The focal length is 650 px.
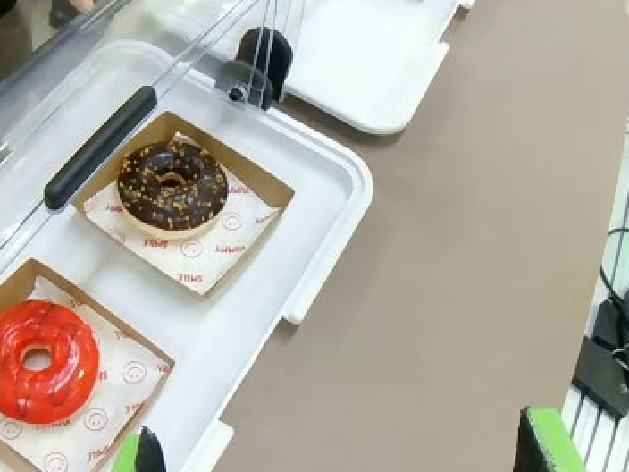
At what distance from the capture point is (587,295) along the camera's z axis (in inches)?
24.27

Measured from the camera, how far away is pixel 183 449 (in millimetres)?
443

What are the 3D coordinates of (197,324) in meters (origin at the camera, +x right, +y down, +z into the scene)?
(-0.091, 0.069, 0.498)

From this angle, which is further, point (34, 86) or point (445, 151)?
point (445, 151)

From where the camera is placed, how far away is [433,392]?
52.5cm

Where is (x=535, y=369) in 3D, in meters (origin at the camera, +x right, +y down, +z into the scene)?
(0.202, 0.120, 0.559)

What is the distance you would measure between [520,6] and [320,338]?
1.935 ft

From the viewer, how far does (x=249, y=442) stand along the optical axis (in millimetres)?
469

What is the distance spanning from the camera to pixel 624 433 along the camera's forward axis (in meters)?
0.707

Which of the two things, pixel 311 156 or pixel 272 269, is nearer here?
pixel 272 269

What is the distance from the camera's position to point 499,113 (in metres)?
0.715

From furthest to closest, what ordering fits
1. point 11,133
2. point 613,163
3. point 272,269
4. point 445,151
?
point 613,163
point 445,151
point 272,269
point 11,133

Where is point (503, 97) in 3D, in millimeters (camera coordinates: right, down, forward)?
(222, -162, 729)

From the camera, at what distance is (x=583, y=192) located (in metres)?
0.686

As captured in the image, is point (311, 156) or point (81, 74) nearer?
point (81, 74)

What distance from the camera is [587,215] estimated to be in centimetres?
67.0

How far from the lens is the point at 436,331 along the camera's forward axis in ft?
1.819

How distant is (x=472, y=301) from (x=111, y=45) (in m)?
0.379

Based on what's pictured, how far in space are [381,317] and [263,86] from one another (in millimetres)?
228

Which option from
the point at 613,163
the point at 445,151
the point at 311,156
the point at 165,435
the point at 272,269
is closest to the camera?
the point at 165,435

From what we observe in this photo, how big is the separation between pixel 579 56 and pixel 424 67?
281 millimetres

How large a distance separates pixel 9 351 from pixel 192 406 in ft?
0.459

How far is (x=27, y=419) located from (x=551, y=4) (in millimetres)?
854
